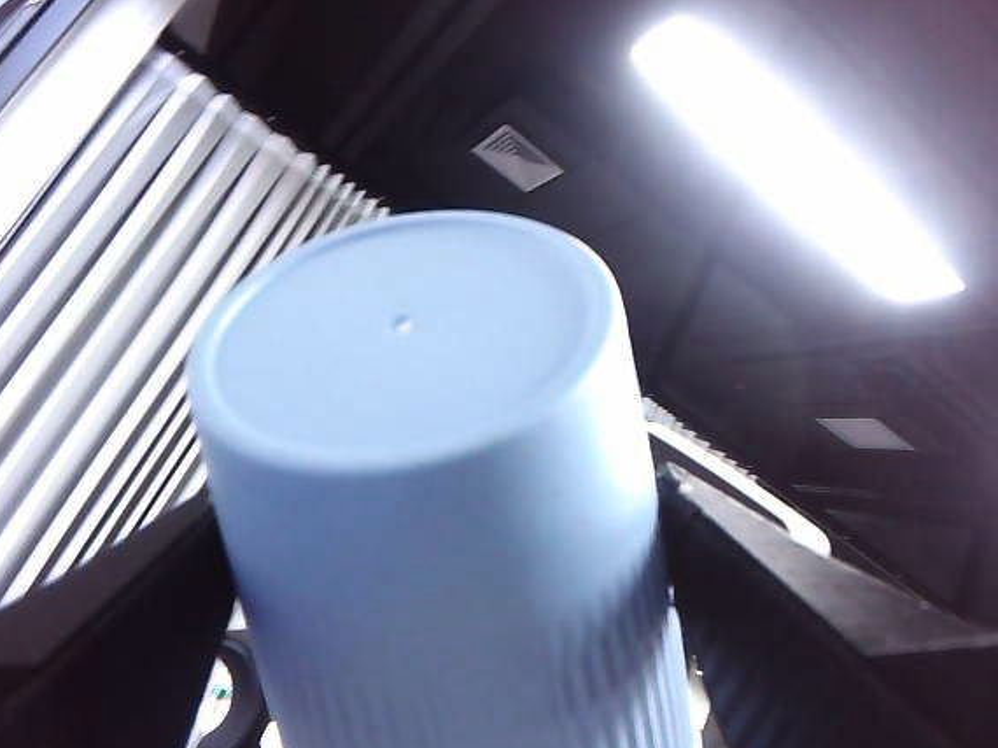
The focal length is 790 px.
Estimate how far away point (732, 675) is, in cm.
10.4
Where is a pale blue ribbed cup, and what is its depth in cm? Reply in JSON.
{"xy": [415, 395], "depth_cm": 9.2}
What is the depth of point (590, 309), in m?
0.100
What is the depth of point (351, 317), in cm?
10.3
